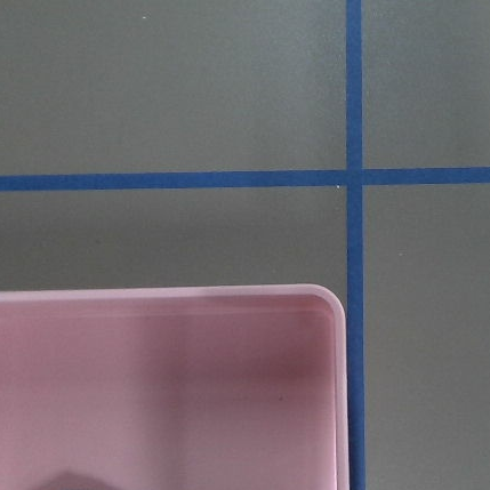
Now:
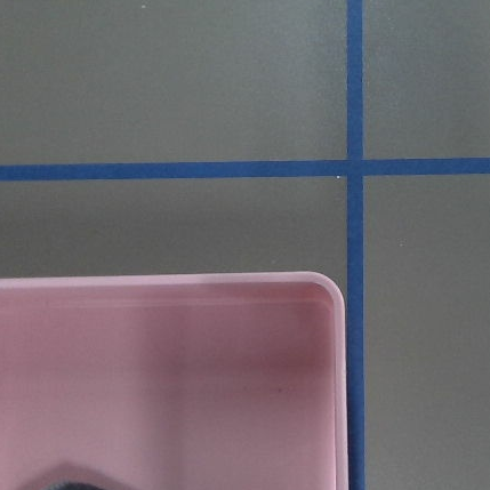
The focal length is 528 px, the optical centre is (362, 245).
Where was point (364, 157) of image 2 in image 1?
[364, 166]
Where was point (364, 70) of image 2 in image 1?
[364, 80]
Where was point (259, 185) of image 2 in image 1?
[260, 195]
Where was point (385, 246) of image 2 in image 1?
[384, 255]
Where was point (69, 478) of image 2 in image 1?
[71, 486]
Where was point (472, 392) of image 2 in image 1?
[471, 400]
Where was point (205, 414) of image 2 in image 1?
[206, 422]
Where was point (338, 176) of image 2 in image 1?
[338, 186]
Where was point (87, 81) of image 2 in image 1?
[88, 92]
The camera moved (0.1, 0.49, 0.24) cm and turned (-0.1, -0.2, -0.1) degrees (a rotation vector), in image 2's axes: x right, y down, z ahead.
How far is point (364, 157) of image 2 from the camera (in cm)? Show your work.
In image 1: (364, 166)
Lens distortion: small
With the camera's turn undone = (364, 166) rotated by (0.1, 0.2, 0.1) degrees = (366, 165)
Disparity in y = 165 − 157 = 8 px, too small to triangulate
Depth by eye ≈ 33.1 cm
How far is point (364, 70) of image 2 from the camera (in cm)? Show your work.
In image 1: (364, 80)
Lens distortion: small
With the camera's turn undone = (364, 80) rotated by (0.1, 0.2, 0.1) degrees = (366, 79)
Disparity in y = 79 − 70 = 9 px, too small to triangulate
Depth by eye ≈ 33.7 cm
